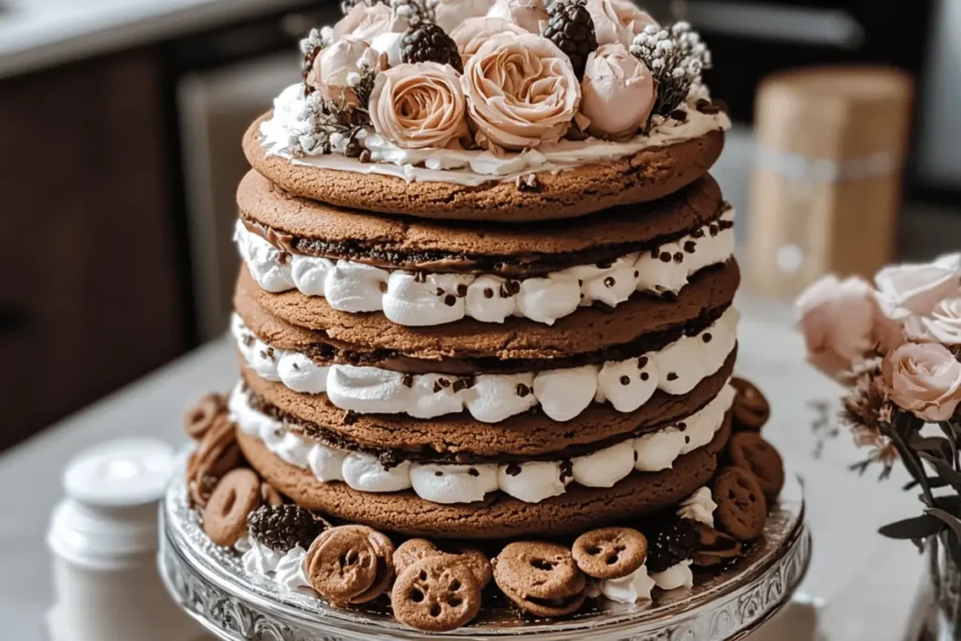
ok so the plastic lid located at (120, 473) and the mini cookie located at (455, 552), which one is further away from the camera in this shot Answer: plastic lid
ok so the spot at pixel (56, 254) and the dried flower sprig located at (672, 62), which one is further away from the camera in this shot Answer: spot at pixel (56, 254)
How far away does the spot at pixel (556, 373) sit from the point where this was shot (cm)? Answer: 69.7
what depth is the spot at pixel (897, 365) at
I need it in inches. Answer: 28.6
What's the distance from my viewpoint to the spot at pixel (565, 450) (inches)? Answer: 28.1
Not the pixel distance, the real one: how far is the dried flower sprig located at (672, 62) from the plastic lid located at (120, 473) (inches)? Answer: 12.4
